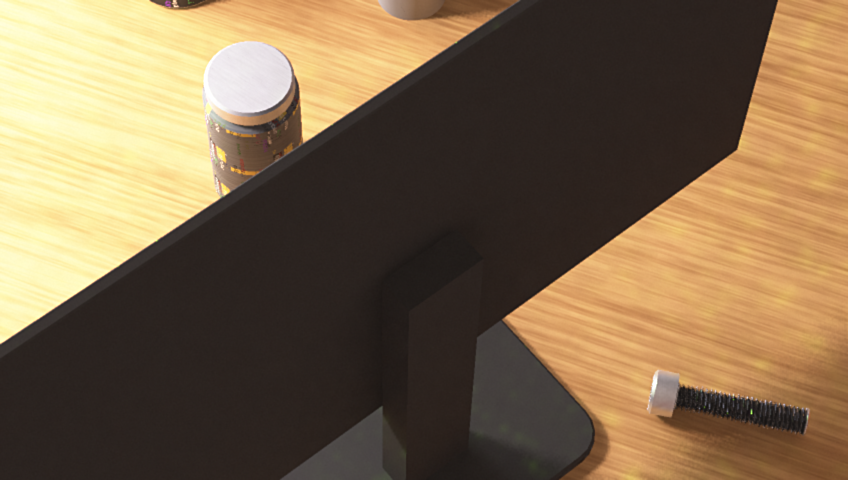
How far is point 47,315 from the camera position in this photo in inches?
39.33

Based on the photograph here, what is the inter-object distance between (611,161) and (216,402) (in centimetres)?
30.3

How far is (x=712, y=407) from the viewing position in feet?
4.809

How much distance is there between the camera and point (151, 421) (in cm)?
114.8

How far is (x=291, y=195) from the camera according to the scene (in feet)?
3.488

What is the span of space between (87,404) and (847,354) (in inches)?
25.07

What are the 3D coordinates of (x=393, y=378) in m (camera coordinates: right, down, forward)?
(-0.019, 0.085, 1.307)

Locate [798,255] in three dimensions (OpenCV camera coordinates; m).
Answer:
(0.273, 0.011, 1.547)

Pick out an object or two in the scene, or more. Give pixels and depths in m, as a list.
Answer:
- jar (249, 111): 1.438 m

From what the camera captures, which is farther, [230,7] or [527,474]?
[230,7]

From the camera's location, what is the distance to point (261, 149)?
147.1 cm

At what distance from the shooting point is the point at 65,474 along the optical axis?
3.689 feet

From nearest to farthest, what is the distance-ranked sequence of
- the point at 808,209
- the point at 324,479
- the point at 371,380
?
the point at 371,380 < the point at 324,479 < the point at 808,209

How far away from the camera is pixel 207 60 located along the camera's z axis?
162.3cm

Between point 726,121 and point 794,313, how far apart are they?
0.186 meters

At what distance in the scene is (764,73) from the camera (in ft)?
5.331

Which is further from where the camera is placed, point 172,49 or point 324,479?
point 172,49

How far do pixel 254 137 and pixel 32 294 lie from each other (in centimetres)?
20.8
